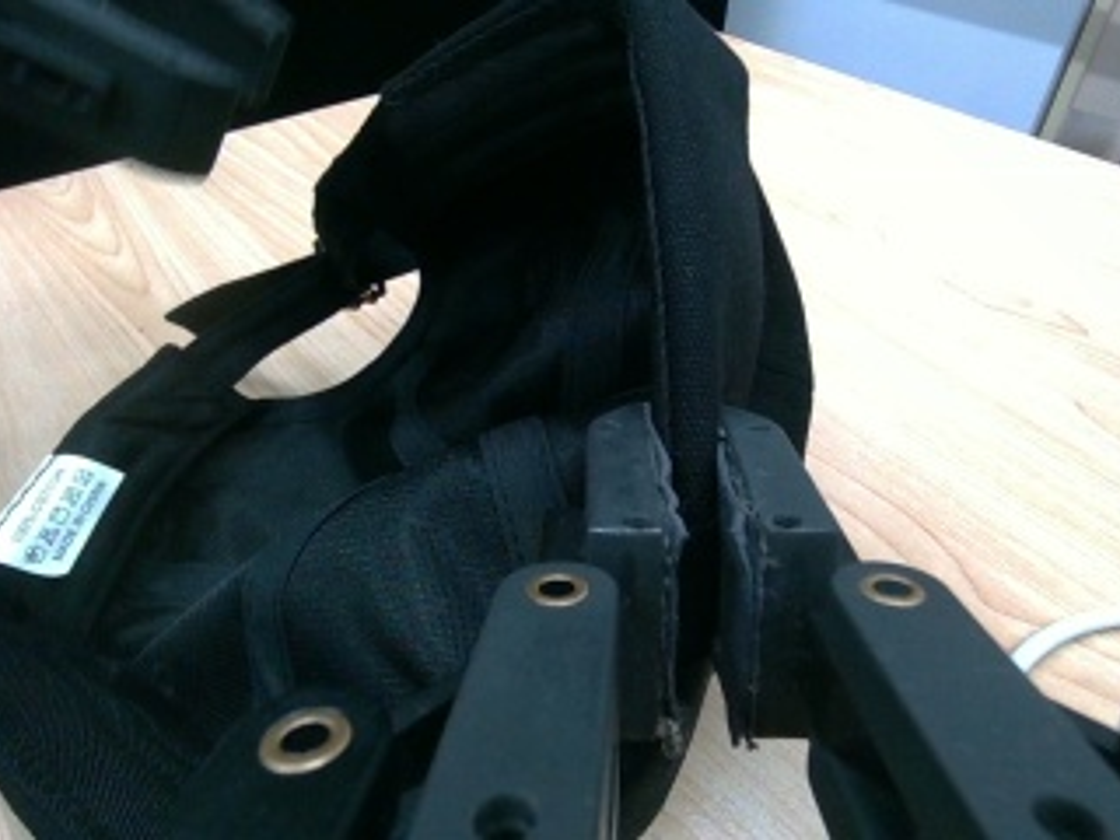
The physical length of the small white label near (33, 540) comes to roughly 31 millimeters.
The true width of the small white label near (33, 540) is 21 millimeters.
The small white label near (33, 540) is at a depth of 183 millimeters.
